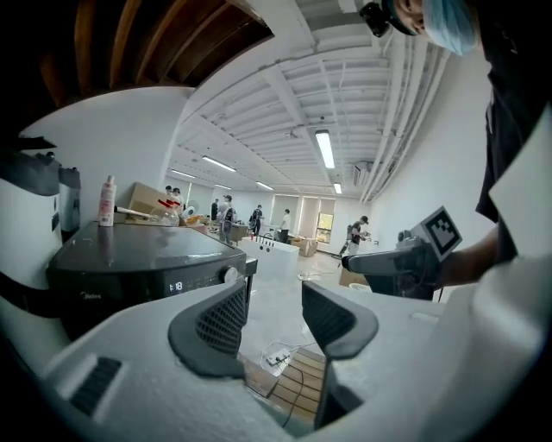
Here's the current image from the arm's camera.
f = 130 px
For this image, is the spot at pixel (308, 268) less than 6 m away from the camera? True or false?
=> True
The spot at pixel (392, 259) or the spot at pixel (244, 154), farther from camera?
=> spot at pixel (244, 154)
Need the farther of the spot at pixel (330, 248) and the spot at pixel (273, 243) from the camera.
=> spot at pixel (330, 248)
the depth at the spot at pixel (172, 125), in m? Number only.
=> 1.15
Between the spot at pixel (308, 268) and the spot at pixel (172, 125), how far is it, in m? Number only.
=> 4.11
